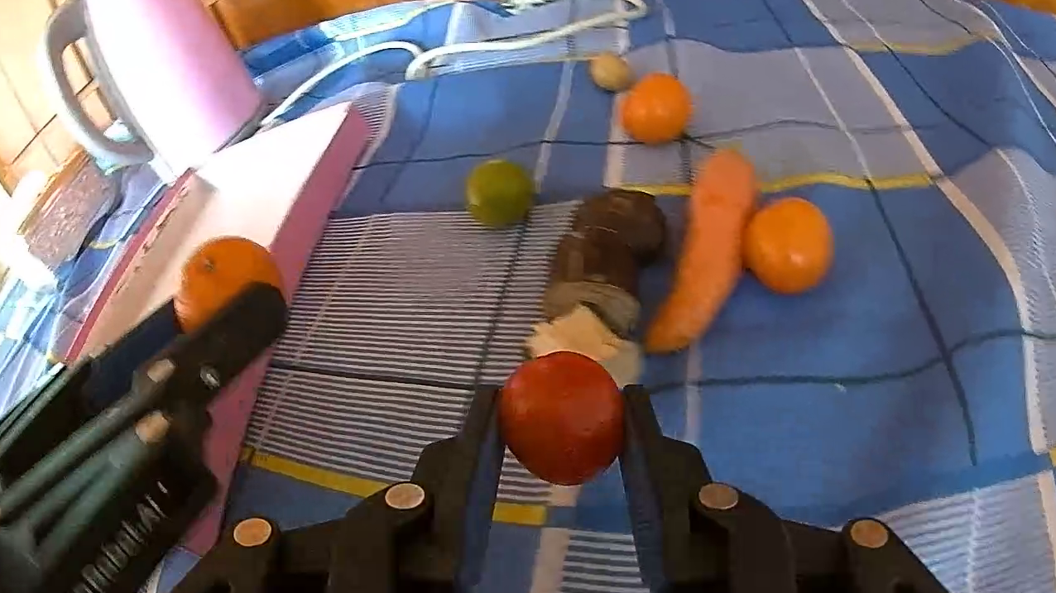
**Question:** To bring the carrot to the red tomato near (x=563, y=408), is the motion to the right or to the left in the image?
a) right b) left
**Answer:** b

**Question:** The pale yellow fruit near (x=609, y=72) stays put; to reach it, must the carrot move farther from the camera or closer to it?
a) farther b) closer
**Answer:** a

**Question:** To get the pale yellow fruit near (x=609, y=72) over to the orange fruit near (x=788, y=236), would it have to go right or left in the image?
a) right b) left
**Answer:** a

